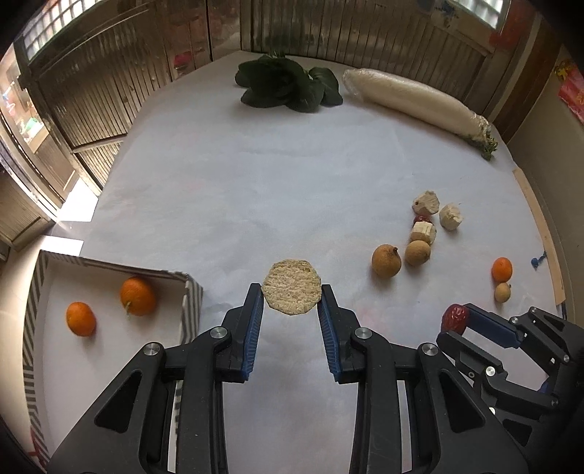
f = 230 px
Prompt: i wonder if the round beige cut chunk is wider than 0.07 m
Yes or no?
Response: no

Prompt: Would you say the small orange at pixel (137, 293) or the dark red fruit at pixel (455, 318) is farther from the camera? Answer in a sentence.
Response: In this photo, of the small orange at pixel (137, 293) and the dark red fruit at pixel (455, 318), the more distant one is the small orange.

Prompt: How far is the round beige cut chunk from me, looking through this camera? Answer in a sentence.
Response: From the lens, the round beige cut chunk is about 0.113 m away.

